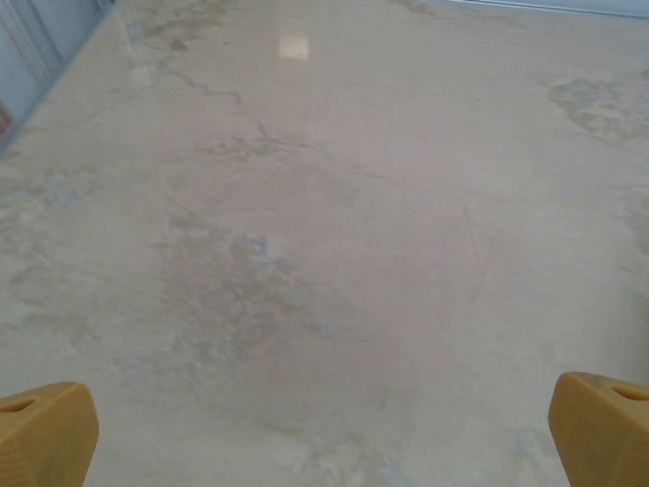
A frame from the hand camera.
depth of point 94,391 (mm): 259
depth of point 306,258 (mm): 313
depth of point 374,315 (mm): 292
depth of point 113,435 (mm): 247
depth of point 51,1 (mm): 431
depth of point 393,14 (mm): 478
